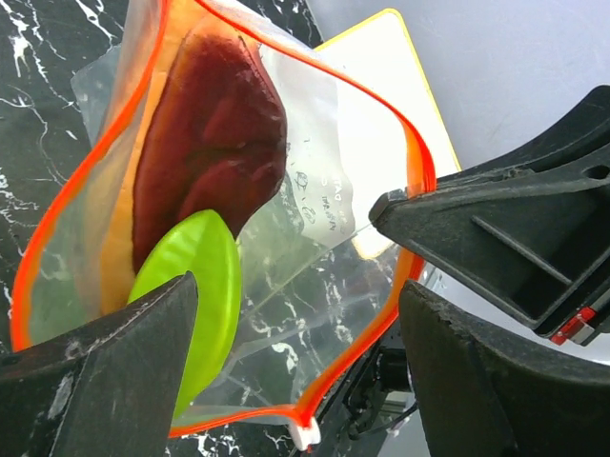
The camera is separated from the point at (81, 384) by 3 inches.
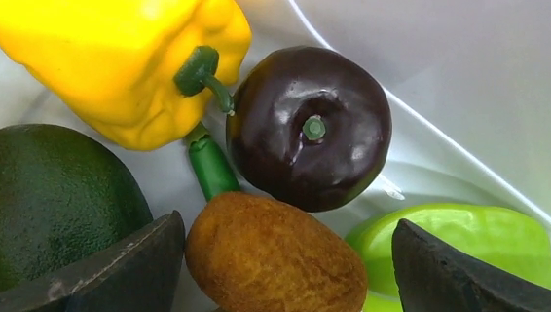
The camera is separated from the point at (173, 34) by 5 inches.
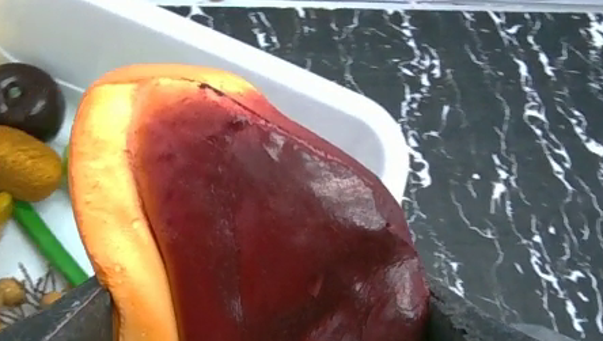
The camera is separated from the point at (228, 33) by 21 inches.
